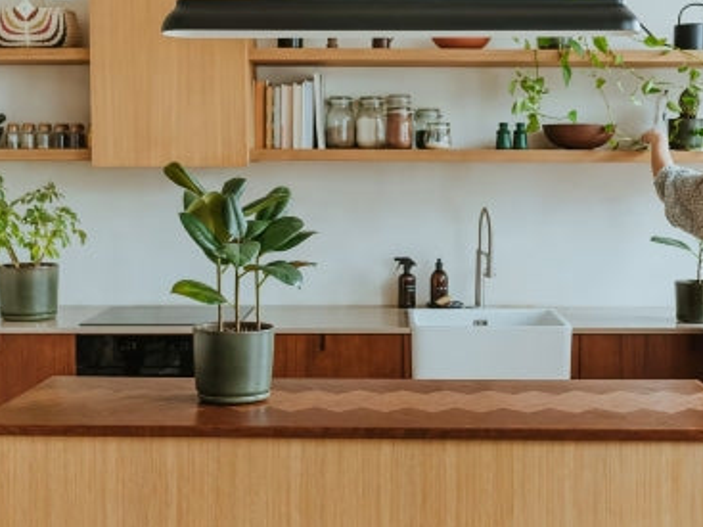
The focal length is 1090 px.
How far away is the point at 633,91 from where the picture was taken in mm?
4472

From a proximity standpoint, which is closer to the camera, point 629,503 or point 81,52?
point 629,503

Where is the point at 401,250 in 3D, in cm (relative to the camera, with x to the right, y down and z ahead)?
(21, -6, 458)

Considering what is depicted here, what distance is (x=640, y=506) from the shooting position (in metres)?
2.45

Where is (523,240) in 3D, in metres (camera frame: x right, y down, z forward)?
(0.72, -0.10, 4.57)

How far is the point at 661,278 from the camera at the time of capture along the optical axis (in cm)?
454

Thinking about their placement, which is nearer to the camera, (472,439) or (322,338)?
(472,439)

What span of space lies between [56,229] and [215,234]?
2.02 m

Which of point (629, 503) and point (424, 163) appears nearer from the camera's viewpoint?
point (629, 503)

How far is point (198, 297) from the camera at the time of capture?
2540 millimetres

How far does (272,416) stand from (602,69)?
2.50 m

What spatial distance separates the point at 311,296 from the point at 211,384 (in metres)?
1.95

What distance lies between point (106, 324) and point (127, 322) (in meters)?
0.08

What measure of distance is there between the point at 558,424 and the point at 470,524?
30 centimetres

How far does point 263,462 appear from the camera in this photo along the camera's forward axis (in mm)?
2483

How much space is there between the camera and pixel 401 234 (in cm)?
458

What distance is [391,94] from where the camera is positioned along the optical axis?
14.7 ft

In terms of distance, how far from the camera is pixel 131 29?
4.17 m

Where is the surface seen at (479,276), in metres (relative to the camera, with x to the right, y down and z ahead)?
(0.52, 0.05, 4.41)

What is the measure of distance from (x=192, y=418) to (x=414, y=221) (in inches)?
86.5

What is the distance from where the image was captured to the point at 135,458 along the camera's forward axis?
2487 millimetres
